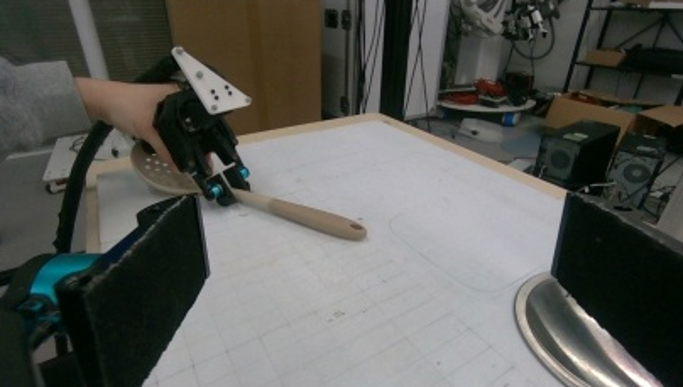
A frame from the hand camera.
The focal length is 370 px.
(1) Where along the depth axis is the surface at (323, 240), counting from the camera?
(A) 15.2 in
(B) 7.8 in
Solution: (A) 15.2 in
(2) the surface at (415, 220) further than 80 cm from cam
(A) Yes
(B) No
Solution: (B) No
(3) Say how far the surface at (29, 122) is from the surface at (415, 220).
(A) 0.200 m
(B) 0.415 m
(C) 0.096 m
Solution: (B) 0.415 m
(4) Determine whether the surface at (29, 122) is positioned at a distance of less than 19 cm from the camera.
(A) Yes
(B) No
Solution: (B) No
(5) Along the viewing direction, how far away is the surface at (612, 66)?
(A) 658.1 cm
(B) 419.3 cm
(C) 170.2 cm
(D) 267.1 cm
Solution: (D) 267.1 cm
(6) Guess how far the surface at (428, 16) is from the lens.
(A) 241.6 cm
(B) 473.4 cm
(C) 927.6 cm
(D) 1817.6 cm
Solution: (A) 241.6 cm
